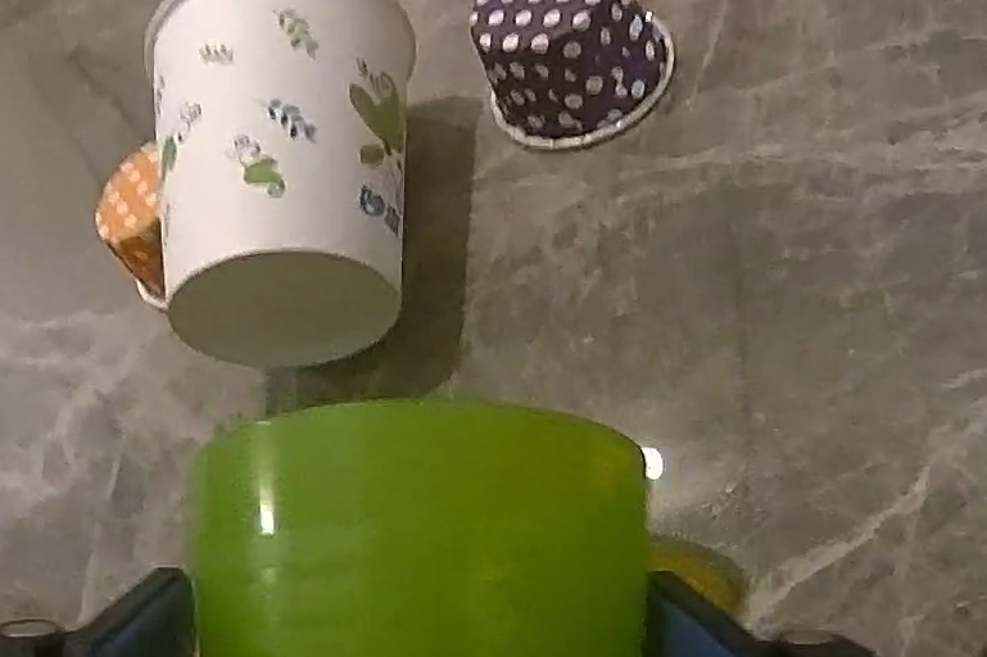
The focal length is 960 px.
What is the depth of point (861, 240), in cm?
17.9
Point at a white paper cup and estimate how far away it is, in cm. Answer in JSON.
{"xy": [279, 62], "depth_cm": 20.5}
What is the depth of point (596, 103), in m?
0.220
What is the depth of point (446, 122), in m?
0.256
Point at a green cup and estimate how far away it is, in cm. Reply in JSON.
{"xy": [421, 583], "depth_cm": 10.3}
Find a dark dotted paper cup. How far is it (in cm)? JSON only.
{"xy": [578, 62], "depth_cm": 21.1}
